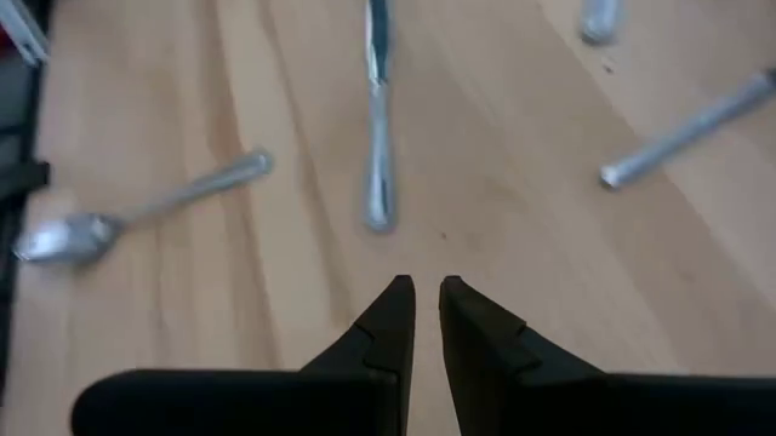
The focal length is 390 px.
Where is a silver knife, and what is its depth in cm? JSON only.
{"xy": [381, 183], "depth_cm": 24.6}
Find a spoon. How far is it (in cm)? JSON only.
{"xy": [70, 240], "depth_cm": 27.1}
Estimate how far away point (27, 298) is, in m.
0.28
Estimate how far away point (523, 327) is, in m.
0.07
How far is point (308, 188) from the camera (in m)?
0.26
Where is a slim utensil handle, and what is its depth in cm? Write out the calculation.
Location: (251, 165)
Edge pixels: (123, 218), (271, 157)
Apparent size = sqrt((271 - 123)^2 + (218 - 157)^2) = 160 px
Real size: about 12.0 cm
Depth = focal length * real size / apparent size = 390 * 12.0 / 160 = 29.2 cm
